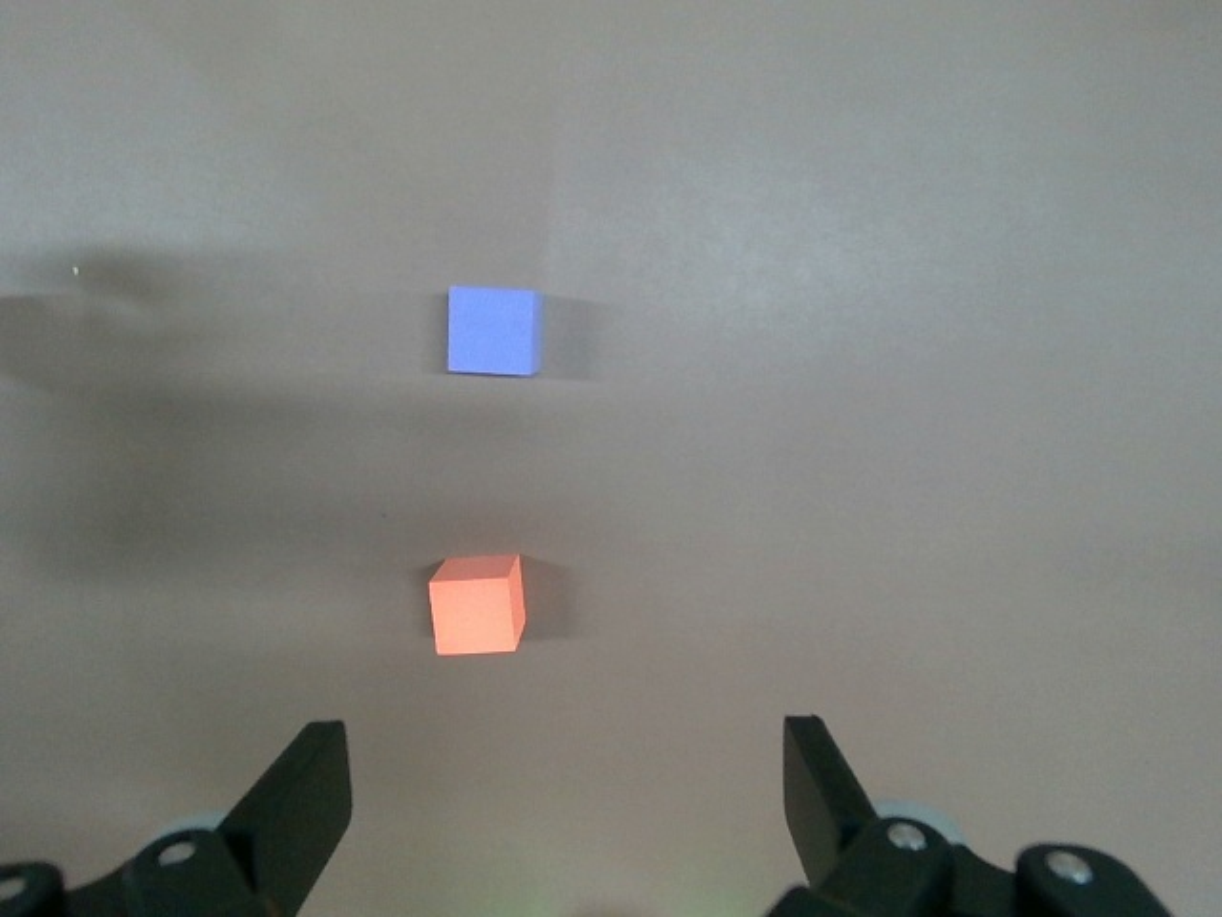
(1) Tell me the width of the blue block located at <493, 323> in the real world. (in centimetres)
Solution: 6.5 cm
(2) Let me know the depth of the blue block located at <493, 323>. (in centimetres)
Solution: 52.3 cm
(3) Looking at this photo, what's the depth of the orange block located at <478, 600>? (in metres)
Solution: 0.566 m
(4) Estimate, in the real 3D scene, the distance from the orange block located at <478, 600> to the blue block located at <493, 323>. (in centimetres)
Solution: 20.9 cm
